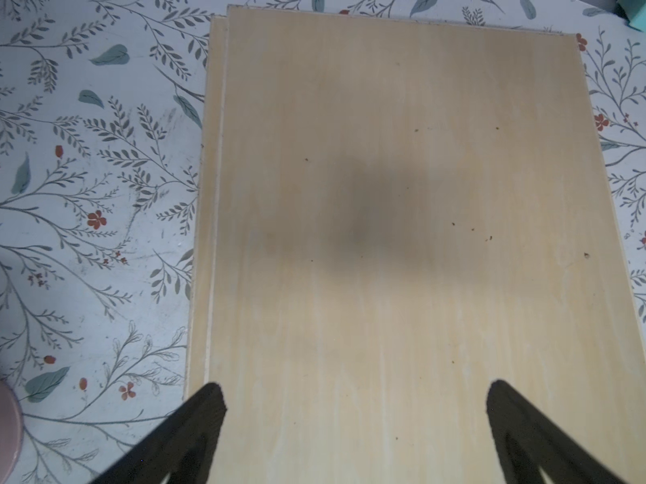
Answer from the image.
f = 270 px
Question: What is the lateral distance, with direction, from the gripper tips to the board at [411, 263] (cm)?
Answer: Taken left-right from the claw, the board is located 3.9 cm right.

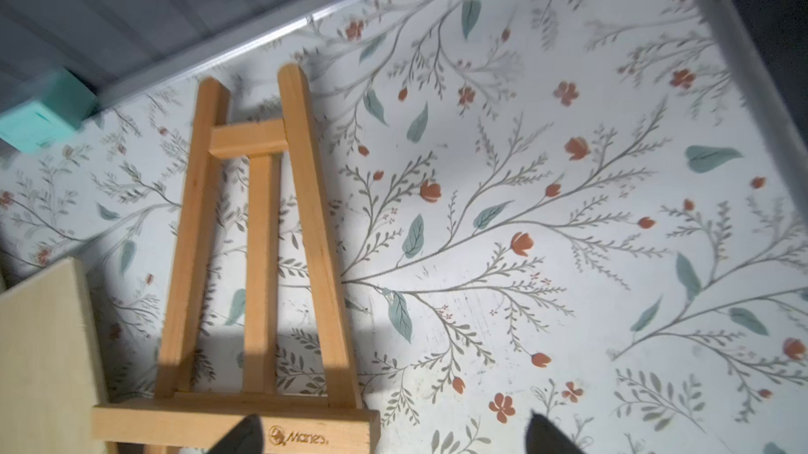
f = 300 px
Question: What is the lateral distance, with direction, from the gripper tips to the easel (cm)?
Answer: Taken left-right from the claw, the easel is located 4.7 cm left.

